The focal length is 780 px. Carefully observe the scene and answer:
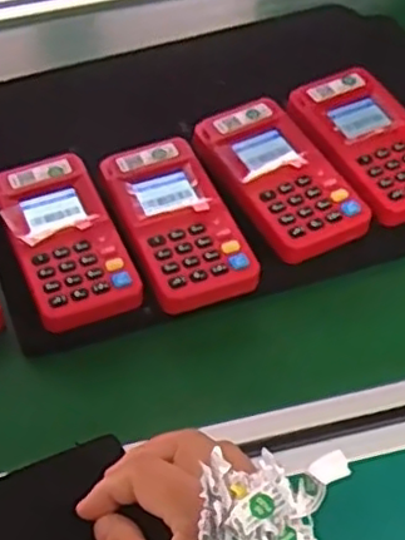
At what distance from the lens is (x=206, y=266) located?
463 mm

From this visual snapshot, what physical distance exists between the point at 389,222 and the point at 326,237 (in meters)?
0.04

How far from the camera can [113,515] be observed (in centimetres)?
34.9

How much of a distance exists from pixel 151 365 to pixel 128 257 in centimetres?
6.6

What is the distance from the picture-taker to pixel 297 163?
1.700ft

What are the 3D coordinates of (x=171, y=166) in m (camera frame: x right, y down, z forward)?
(-0.021, -0.064, 0.511)

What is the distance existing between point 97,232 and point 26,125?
11.8 centimetres

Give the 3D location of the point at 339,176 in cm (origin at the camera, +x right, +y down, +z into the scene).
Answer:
(8.3, -5.6, 51.4)

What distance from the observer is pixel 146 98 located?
596 millimetres

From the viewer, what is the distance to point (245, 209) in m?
0.49

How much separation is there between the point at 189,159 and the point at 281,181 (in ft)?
0.19

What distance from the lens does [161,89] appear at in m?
0.60

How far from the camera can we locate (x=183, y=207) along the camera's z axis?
49.1cm

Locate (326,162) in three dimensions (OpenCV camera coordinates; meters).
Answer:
(0.076, -0.065, 0.522)

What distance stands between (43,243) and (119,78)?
17.8 cm

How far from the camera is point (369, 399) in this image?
1.447 feet

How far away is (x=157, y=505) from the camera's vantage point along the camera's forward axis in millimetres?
327
